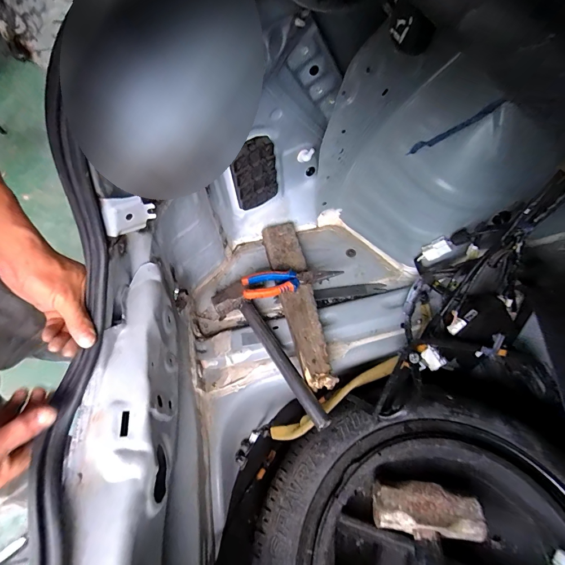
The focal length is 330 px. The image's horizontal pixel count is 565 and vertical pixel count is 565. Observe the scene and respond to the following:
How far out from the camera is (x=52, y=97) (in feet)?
0.910

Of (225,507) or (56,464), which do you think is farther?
(225,507)

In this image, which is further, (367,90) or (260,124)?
(260,124)

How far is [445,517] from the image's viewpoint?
488 mm

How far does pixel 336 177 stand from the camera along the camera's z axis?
65.6 cm

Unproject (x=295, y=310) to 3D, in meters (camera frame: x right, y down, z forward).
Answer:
(0.024, 0.053, 0.619)

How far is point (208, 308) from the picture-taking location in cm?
70.1

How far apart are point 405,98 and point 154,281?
0.472 m

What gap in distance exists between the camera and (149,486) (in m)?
0.371

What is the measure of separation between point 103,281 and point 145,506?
0.833 ft

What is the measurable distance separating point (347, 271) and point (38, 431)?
22.59 inches

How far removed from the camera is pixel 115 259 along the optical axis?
1.369 ft

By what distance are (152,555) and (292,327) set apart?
14.34 inches

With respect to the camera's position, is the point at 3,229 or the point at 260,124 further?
the point at 260,124

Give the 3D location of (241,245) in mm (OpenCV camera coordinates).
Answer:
(-96, -87, 778)

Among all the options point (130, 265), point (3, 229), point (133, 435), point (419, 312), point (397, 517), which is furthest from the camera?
point (419, 312)

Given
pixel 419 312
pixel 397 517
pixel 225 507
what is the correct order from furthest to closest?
1. pixel 419 312
2. pixel 225 507
3. pixel 397 517

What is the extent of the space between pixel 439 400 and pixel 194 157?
0.554 m

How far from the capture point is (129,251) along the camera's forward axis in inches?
17.50

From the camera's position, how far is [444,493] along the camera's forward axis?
0.507 meters

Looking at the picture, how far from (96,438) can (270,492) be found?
0.287m

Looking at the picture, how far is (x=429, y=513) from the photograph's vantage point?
1.617 feet

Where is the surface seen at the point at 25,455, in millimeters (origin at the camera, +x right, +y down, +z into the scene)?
(-270, 182, 347)
